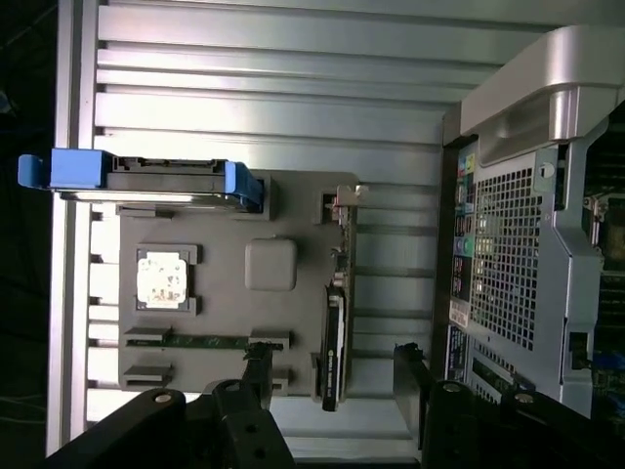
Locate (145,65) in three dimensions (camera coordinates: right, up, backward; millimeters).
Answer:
(-157, 164, -361)

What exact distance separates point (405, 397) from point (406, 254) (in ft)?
0.832

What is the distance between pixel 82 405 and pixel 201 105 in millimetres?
313

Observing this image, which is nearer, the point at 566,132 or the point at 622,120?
the point at 566,132

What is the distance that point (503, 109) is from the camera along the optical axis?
24.5 centimetres

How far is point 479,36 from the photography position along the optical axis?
0.361 metres

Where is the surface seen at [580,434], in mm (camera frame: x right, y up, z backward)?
(58, -42, -82)

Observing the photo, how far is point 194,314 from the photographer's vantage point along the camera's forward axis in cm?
35.2

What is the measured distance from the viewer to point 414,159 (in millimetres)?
365

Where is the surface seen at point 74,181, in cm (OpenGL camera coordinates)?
(-12.5, 3.1, -20.1)

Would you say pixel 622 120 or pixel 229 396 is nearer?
pixel 229 396

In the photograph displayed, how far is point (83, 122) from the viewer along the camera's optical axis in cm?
36.2

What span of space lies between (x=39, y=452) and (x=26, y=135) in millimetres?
1030

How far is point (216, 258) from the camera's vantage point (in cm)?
36.2

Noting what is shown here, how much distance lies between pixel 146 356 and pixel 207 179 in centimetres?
23.4

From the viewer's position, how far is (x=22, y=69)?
1.192 meters

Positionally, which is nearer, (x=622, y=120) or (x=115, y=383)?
(x=622, y=120)

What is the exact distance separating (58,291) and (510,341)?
0.393 metres

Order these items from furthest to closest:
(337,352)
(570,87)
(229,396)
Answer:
(337,352) → (570,87) → (229,396)

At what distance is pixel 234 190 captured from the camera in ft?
0.654

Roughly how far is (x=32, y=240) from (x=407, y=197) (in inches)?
50.89

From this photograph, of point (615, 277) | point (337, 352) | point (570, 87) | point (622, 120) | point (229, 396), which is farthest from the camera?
point (615, 277)

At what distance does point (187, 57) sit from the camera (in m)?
0.360
